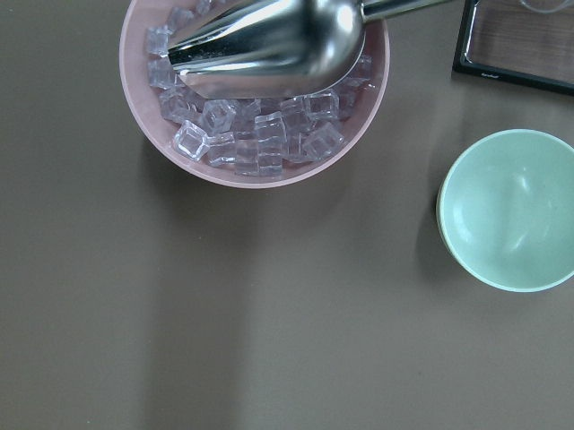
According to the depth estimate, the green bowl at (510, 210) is 387 mm from the camera.
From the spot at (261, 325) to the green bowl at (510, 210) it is 257 mm.
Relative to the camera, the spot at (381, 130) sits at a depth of 399 mm.
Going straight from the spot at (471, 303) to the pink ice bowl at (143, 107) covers 337 mm.
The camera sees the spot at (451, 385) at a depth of 388 mm.
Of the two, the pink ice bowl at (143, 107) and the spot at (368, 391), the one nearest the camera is the pink ice bowl at (143, 107).
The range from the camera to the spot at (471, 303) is 392 mm.
